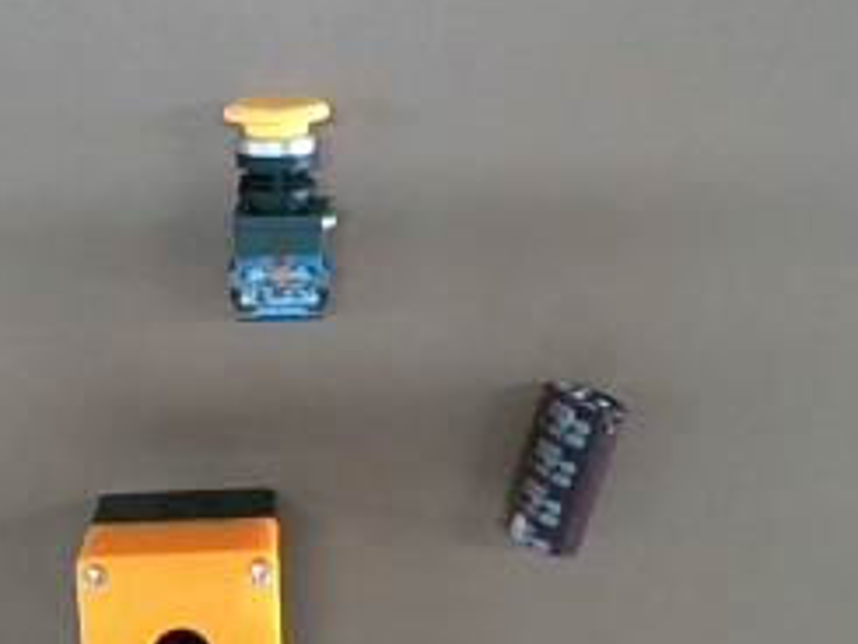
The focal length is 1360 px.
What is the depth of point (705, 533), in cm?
54.3
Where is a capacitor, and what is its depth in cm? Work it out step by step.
Position in the image: (579, 421)
Endpoints: (534, 551), (589, 385)
Size in pixels = √((589 - 534)² + (551 - 385)²) = 175 px
Physical size ≈ 6.8 cm
Distance from the camera = focal length · physical size / size in pixels = 1360 · 6.8 / 175 = 52.8 cm
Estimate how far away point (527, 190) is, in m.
0.52
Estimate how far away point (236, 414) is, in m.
0.53
